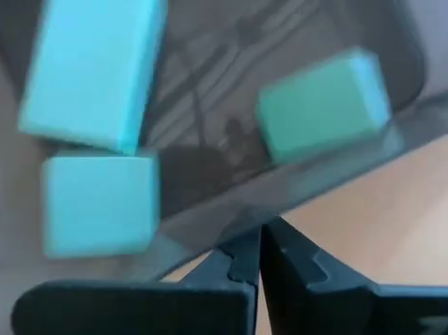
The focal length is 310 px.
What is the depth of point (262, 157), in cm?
14.0
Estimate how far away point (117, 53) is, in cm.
10.9
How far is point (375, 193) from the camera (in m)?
0.147
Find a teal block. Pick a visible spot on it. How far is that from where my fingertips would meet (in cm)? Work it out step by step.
Where the fingertips would meet: at (259, 223), depth ≈ 11.0 cm
Teal block: at (101, 188), depth ≈ 10.4 cm
Forward = object depth − fingertip depth = 10.4 − 11.0 = -0.6 cm
Right of the fingertips ≈ -5.4 cm
Down from the fingertips ≈ -1.3 cm
Total distance = √(forward² + right² + down²) = √((-0.6)² + (-5.4)² + (-1.3)²) = 5.6 cm
